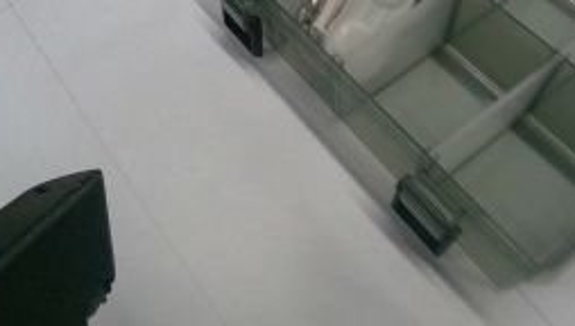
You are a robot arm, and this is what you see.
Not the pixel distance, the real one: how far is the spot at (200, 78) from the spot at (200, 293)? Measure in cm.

9.8cm.

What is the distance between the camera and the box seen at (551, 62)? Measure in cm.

16.7cm.

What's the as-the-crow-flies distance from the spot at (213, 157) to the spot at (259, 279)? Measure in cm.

5.7cm.

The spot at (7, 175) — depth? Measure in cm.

21.9cm.

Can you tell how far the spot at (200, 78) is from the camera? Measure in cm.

23.0cm.

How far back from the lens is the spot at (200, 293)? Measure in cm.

19.0cm.

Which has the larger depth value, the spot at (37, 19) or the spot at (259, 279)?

The spot at (37, 19).

